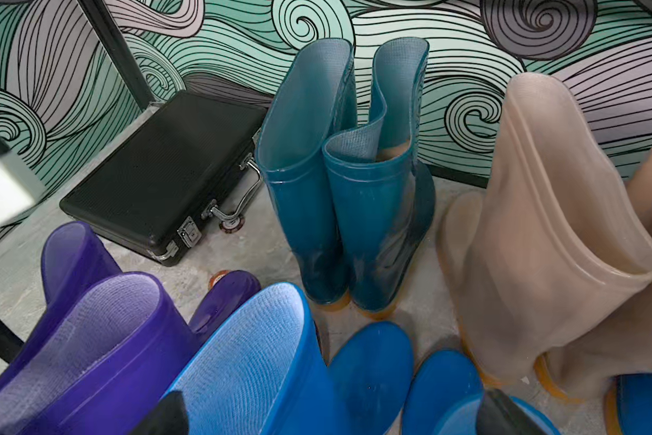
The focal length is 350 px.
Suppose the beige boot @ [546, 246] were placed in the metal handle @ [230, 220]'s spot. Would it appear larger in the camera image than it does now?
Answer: No.
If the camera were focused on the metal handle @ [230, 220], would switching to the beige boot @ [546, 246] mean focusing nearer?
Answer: Yes.
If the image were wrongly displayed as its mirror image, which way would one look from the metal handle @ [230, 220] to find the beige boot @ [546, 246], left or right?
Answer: Left.
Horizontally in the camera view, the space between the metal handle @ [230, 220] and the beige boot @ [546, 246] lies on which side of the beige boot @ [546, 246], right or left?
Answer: Left.
